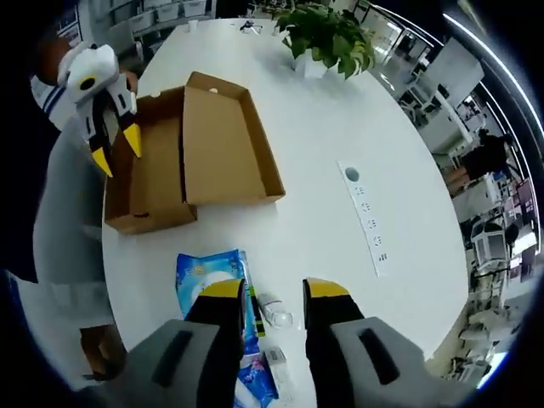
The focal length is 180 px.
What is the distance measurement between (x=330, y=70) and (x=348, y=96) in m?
0.216

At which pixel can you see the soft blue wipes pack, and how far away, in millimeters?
[194,272], 239 millimeters

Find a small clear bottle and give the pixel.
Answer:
[274,314]

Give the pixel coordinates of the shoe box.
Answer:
(191, 153)

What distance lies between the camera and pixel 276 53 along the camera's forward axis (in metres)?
0.614

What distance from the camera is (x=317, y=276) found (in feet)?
0.999

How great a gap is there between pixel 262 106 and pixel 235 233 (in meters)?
0.343

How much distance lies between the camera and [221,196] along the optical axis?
0.870 ft

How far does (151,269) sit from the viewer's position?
252 millimetres

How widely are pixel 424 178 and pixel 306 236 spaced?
548 mm

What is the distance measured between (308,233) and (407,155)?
0.509m

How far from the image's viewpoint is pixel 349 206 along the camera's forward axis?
1.222 feet

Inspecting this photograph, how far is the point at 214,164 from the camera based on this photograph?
0.282 metres

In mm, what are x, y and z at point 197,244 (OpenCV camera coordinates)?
(-132, 77, 288)

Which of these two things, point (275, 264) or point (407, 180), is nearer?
point (275, 264)

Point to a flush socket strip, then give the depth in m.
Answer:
(367, 217), 0.371 m

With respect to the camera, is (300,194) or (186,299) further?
(300,194)

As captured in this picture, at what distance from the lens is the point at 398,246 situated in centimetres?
35.8

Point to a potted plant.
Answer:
(327, 35)

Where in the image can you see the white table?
(323, 178)

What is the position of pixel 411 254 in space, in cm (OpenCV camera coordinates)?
(37.3, 14.5, 35.8)

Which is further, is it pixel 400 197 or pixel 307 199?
pixel 400 197

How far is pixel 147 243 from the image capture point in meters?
0.267
